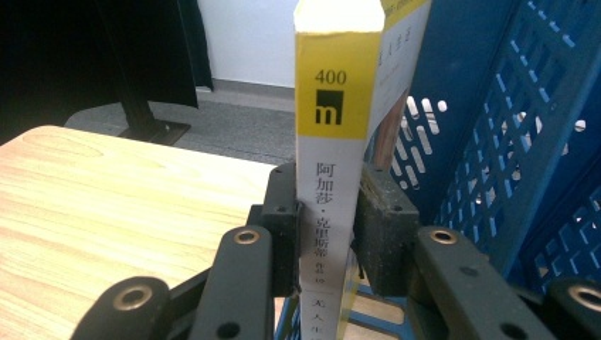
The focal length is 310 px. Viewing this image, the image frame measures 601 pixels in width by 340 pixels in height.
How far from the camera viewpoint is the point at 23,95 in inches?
43.85

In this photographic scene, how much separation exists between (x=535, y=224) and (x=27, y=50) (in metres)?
1.52

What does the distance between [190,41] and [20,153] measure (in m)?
1.48

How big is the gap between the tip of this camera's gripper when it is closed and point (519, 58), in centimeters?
12.0

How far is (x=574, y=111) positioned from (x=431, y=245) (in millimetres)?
72

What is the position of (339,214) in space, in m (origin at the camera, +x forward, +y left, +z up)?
(0.079, -0.010, -0.012)

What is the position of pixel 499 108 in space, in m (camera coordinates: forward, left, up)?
(0.164, -0.107, 0.033)

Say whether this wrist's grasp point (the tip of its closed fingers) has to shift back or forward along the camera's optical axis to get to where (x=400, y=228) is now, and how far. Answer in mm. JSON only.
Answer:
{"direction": "back", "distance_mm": 38}

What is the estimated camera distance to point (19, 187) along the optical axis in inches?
13.98

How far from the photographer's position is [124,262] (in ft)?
0.90

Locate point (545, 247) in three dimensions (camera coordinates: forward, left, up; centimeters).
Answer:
(23.7, -19.0, -6.0)

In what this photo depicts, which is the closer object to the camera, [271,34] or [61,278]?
[61,278]

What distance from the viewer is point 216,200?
0.33m

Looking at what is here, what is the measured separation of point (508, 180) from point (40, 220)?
1.332ft

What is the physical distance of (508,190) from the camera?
0.13 metres

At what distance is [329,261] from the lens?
0.292ft

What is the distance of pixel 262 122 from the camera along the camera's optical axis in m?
1.67

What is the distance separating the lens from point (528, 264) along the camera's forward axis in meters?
0.25

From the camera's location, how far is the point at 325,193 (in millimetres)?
76

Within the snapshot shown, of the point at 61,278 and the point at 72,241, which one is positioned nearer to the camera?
the point at 61,278

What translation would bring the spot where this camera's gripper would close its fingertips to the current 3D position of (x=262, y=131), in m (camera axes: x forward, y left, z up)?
(1.496, 0.201, 0.207)

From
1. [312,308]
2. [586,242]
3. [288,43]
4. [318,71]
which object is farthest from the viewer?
[288,43]

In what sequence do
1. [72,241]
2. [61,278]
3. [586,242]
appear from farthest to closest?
1. [72,241]
2. [61,278]
3. [586,242]

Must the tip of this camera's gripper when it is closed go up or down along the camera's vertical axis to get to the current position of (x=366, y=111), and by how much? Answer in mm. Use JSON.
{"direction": "up", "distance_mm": 18}

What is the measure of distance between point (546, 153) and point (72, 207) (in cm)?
40.1

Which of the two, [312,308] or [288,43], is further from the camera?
[288,43]

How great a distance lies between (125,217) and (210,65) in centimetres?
171.3
